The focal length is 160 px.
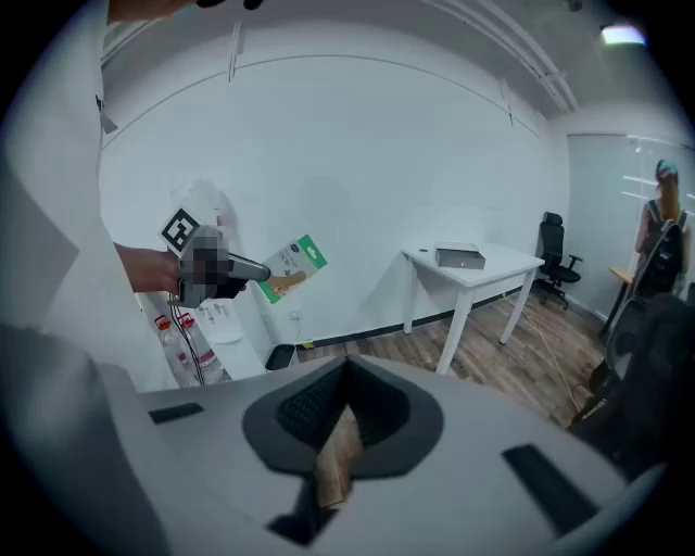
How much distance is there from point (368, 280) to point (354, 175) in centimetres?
65.4

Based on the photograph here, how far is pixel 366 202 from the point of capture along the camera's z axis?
902mm

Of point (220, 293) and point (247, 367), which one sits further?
point (247, 367)

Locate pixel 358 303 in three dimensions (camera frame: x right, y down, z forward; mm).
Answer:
(71, 194, 1137)

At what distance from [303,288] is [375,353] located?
2.291 feet

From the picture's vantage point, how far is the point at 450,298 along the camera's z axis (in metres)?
1.30

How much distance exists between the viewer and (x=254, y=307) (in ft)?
3.07

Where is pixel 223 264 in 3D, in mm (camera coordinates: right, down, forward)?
(-193, -17, 216)

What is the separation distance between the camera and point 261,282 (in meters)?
0.26

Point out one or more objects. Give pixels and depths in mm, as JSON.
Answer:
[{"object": "white desk", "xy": [471, 279], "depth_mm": 550}]

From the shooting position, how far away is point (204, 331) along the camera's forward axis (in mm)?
697

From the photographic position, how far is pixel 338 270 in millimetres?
1017

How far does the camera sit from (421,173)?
890 millimetres

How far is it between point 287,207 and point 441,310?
4.700 feet

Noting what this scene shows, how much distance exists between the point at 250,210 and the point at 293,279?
30.57 inches

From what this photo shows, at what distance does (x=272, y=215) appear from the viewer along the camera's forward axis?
82.7 cm

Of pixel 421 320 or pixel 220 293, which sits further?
pixel 421 320

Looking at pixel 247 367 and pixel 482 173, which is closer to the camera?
pixel 247 367
